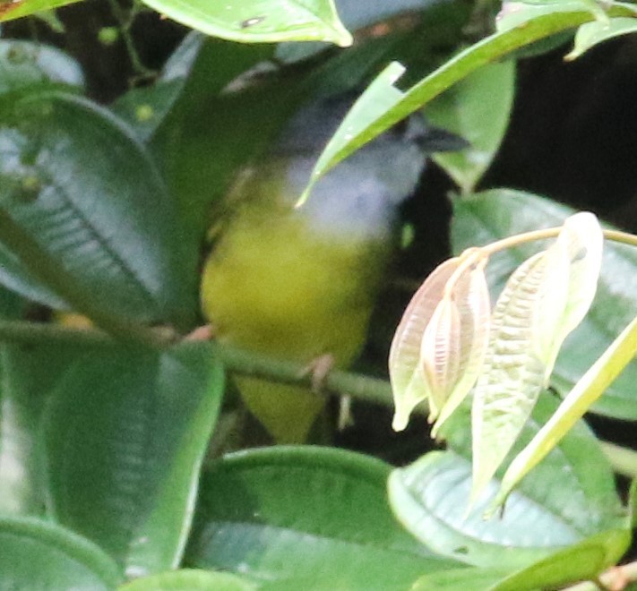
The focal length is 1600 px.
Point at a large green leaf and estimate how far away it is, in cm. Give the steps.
Position in the image: (304, 522)
Opposite edges: (202, 501), (451, 562)
Span in pixels = sqrt((451 - 202)**2 + (562 - 501)**2) = 256 px
Real span ~ 5.3 cm
Depth = focal length * real span / span in pixels = 1600 * 5.3 / 256 = 33.1 cm
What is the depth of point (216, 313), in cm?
45.8
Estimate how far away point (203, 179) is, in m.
0.402
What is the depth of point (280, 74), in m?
0.412
